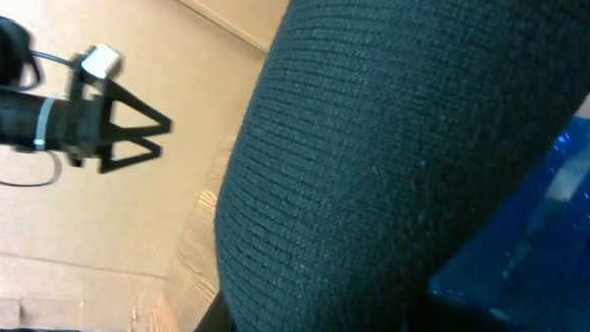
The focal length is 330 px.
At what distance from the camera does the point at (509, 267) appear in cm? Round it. Somewhere near 23 cm.
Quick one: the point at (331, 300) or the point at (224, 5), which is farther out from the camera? It's the point at (224, 5).
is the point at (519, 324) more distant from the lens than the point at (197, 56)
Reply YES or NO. NO
